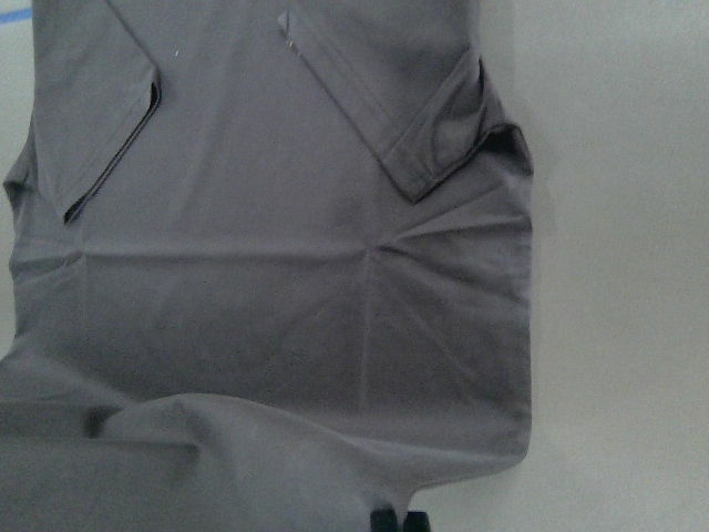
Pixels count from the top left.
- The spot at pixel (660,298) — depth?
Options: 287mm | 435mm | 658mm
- 287mm
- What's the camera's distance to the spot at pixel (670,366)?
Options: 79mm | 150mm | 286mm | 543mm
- 286mm
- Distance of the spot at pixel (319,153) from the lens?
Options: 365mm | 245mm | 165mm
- 365mm
